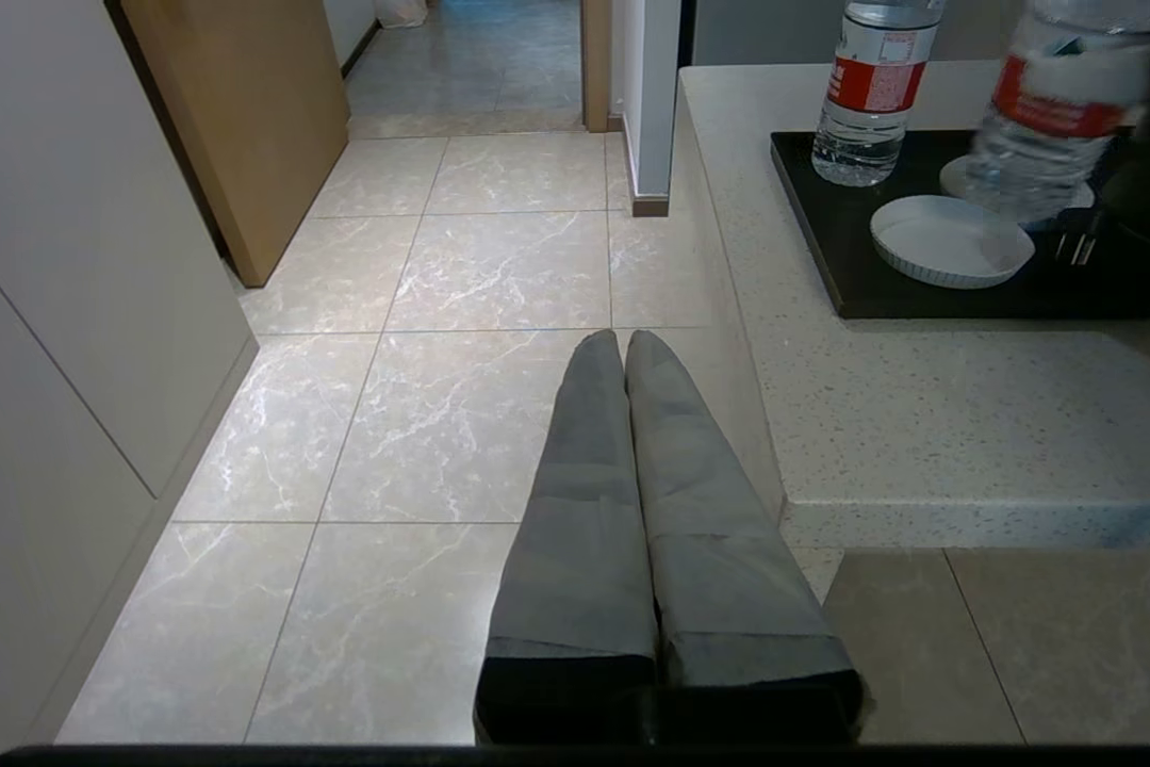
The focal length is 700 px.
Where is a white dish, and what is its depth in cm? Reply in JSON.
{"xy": [951, 240], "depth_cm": 48.6}
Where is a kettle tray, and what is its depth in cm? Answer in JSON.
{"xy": [941, 305], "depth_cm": 43.9}
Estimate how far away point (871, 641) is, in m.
1.146
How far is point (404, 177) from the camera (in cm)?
261.6
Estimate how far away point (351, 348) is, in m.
1.840
